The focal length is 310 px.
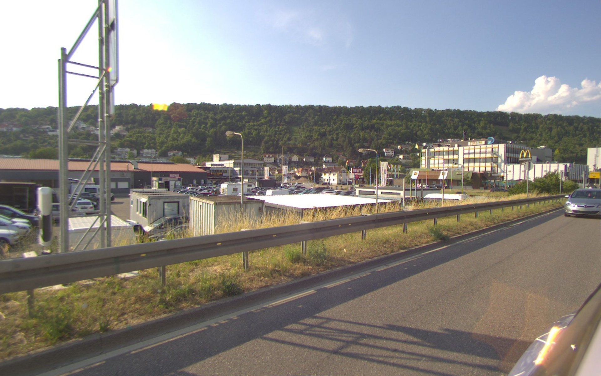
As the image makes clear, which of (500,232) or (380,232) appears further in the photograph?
(500,232)

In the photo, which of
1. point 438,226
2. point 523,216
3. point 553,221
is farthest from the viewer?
point 523,216

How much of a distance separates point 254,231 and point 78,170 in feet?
284

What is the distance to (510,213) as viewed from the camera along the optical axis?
14.4m

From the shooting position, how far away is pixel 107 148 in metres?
4.45

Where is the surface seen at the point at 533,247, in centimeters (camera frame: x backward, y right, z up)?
(-756, 575, -146)

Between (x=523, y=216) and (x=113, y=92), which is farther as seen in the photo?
(x=523, y=216)

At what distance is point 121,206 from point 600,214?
1719 inches

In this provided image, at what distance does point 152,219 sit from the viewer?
20.7 meters

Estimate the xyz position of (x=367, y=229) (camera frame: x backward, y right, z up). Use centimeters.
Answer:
(-730, 165, -101)

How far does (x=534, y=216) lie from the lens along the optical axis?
15191mm

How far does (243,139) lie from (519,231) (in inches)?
417

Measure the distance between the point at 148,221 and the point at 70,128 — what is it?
57.1 ft

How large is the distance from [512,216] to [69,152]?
50.1ft

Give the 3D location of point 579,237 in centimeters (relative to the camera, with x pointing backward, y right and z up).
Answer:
(-891, 813, -148)

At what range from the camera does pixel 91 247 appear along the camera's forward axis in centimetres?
927

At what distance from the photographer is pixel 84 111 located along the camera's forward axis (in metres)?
4.21

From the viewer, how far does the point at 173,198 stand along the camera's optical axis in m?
21.4

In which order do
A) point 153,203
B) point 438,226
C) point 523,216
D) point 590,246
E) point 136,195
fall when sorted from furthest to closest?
point 136,195
point 153,203
point 523,216
point 438,226
point 590,246

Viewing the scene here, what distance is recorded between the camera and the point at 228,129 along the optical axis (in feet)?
46.4

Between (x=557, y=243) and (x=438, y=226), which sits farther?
(x=438, y=226)

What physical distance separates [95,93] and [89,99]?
2.10 ft

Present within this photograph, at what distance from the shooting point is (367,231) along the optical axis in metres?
8.35
